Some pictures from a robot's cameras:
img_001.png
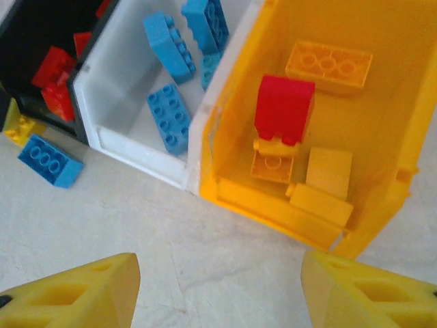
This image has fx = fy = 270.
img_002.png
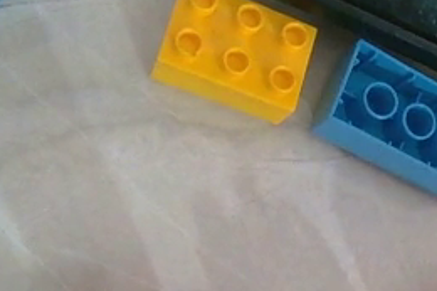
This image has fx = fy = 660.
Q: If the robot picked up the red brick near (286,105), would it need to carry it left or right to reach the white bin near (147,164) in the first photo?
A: left
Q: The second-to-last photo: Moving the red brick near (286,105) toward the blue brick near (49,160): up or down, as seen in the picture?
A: down
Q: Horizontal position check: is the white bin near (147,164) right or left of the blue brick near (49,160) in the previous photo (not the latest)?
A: right
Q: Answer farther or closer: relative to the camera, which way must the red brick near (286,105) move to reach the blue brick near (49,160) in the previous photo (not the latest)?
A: farther
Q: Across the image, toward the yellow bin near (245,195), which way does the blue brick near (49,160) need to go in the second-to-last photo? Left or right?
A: right
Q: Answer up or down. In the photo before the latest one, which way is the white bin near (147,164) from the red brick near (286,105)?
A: down
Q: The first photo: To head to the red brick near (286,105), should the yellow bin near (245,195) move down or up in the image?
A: up
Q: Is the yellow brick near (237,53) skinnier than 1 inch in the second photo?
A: no
